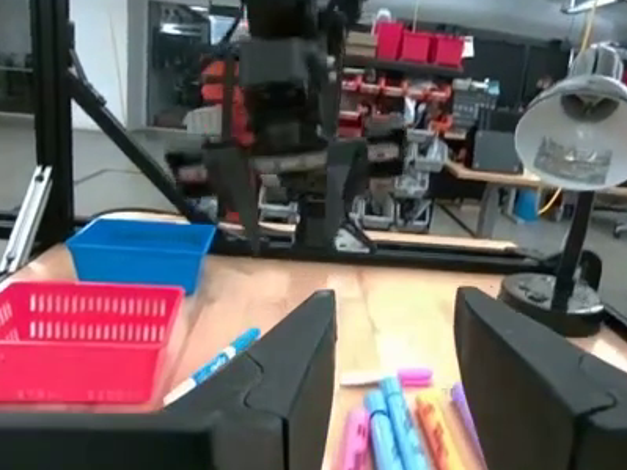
- depth reading for the spot at (547, 167) (millimetres): 537
- the spot at (399, 2) ↔ the spot at (547, 167) distance (millimetres): 4620
- estimated 3D distance, the spot at (357, 447) to the spot at (313, 345) (millimetres): 317
